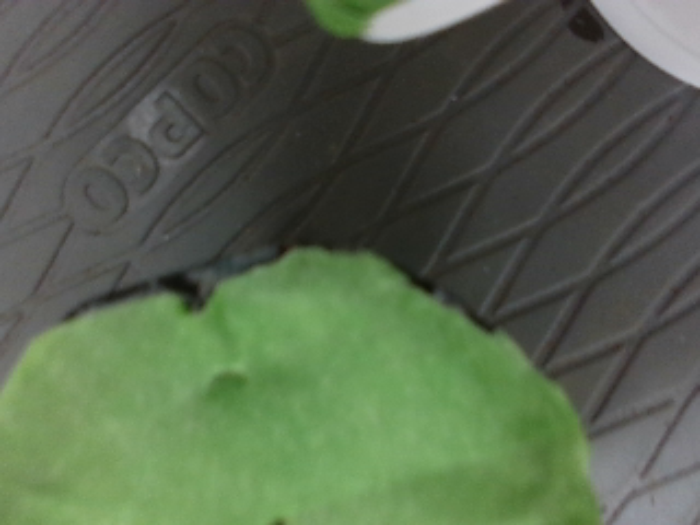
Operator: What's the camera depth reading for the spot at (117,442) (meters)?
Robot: 0.057
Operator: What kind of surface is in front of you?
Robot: A dark grey, patterned surface
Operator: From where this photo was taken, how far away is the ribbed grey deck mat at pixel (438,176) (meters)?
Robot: 0.093
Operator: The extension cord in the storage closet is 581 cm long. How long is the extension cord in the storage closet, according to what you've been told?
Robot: 581 cm
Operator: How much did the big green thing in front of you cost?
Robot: Can't tell from the photo
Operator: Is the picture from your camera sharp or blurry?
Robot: Blurry
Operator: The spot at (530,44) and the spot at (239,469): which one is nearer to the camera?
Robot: spot at (239,469)
